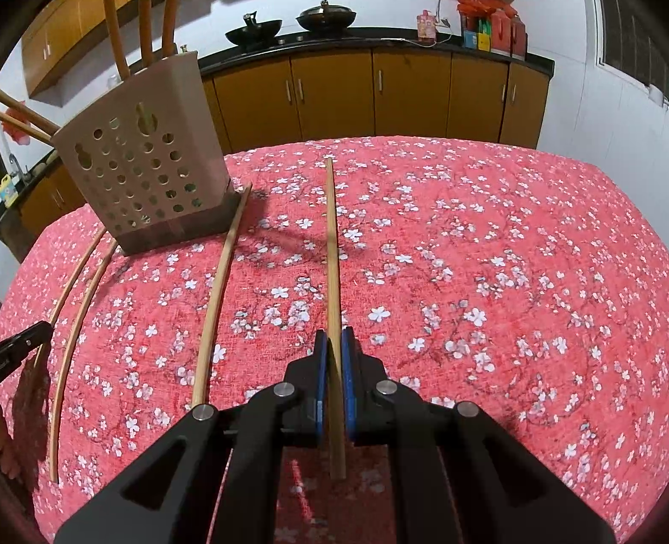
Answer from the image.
Which is nearest the camera out of the chopstick at x=219, y=293 and the surface at x=331, y=369?
A) the chopstick at x=219, y=293 B) the surface at x=331, y=369
B
Is the beige perforated utensil holder at x=143, y=165 in excess of 3.8 in from the lens?
A) No B) Yes
B
Is the surface at x=119, y=196 nearer to the point the photo was taken from than the surface at x=145, y=376?
A) Yes B) No
B
Give me the depth of the surface at x=256, y=267.
A) 6.7 in B) 10.9 in C) 17.7 in
A
The surface at x=540, y=270 — depth?
A) 1.7 in B) 3.2 in C) 5.7 in D) 10.4 in
C
For the surface at x=348, y=151 and the surface at x=425, y=396, whose distance to the camera is larger?
A) the surface at x=425, y=396 B) the surface at x=348, y=151
B
Please estimate how far the beige perforated utensil holder at x=143, y=165 lies from the chopstick at x=219, y=293.
A) 2.5 in B) 0.8 in C) 1.4 in D) 4.4 in
D
Find the real distance, not the image one, between the surface at x=119, y=196 and the surface at x=540, y=270.
A) 12.8 in B) 6.0 in
A
